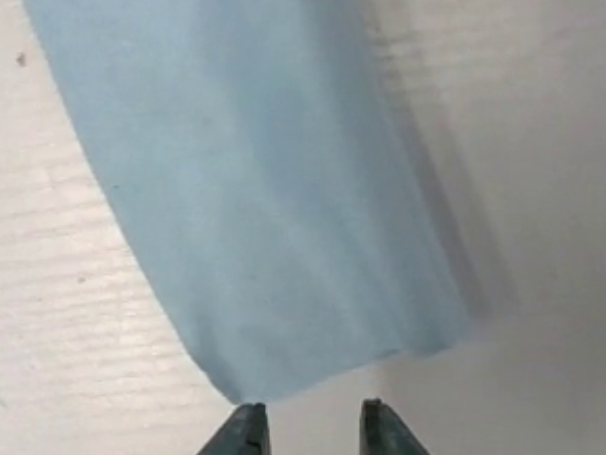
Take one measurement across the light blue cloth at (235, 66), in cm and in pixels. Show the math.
Real size: about 6.5 cm
Edge pixels: (75, 131), (360, 16)
Apparent size = sqrt((360 - 75)^2 + (131 - 16)^2) = 307 px
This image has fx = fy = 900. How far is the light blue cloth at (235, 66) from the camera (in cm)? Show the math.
Distance from the camera = focal length * real size / apparent size = 900 * 6.5 / 307 = 19.1 cm
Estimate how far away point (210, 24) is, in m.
0.18
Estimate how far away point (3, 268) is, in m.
0.20
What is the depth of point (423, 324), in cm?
19.0
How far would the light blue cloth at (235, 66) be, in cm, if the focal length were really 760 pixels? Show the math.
Distance from the camera = focal length * real size / apparent size = 760 * 6.5 / 307 = 16.1 cm
